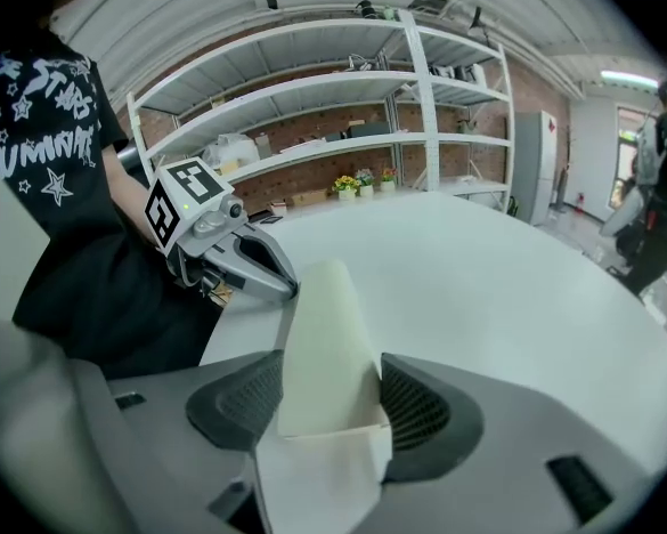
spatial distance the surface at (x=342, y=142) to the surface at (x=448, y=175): 1.570m
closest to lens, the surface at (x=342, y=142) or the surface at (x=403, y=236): the surface at (x=403, y=236)
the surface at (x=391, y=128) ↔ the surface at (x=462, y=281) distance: 1.805m
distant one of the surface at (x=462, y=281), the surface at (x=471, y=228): the surface at (x=471, y=228)
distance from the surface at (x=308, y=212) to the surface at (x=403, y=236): 1.044m
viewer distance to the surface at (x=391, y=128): 1.338m
